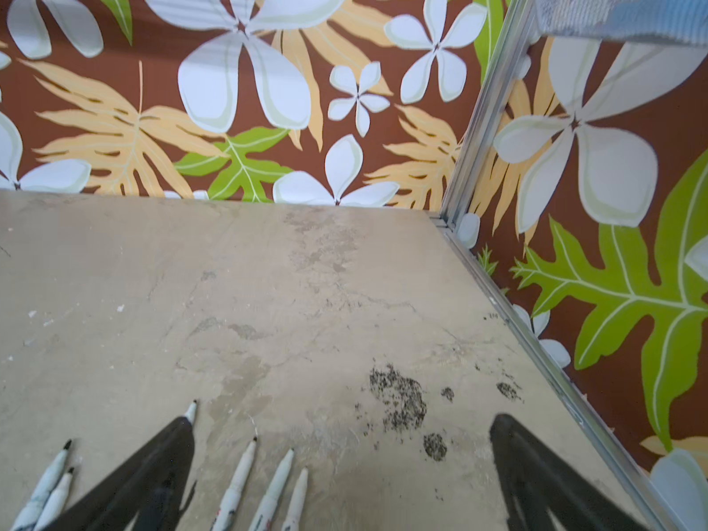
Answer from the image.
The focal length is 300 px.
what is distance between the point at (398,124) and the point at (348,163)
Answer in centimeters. 10.0 centimeters
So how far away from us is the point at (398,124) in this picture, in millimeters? 490 millimeters
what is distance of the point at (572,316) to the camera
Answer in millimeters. 361 millimeters
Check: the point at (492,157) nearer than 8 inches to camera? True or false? False
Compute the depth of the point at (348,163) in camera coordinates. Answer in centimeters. 51.2 centimeters
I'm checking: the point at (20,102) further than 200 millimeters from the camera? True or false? True
